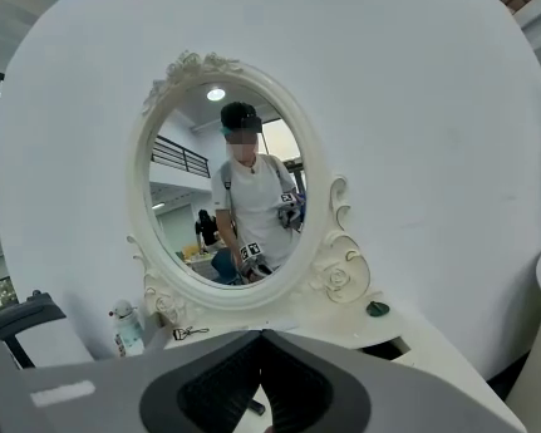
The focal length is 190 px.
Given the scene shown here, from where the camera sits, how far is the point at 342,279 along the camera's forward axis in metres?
0.41

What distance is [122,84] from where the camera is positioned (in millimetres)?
461

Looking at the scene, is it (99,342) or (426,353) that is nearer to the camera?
(426,353)

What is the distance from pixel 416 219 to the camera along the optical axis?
434 mm

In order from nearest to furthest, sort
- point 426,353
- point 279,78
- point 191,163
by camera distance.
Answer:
point 426,353 < point 279,78 < point 191,163

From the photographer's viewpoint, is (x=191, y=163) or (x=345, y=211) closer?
(x=345, y=211)

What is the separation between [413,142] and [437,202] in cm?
17.0

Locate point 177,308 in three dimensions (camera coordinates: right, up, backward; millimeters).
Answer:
(-279, -270, -490)

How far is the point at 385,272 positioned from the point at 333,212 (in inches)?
9.11

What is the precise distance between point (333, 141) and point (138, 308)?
2.512 feet

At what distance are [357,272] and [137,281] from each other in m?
0.65

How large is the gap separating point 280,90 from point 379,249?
45.6cm

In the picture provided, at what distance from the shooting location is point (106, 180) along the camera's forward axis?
1.605 feet

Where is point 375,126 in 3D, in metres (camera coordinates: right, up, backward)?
(0.255, 0.224, -0.417)

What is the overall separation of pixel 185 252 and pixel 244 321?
0.26 meters

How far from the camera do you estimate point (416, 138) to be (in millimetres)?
410

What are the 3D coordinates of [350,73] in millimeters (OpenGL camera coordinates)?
(202, 366, -412)

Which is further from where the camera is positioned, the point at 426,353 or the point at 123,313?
the point at 123,313

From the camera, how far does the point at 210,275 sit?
0.51 meters

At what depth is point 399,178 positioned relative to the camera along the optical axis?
42.2 centimetres

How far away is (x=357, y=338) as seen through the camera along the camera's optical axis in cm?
32.0

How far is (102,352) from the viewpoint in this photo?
0.57 metres

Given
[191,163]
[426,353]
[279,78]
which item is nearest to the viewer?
[426,353]
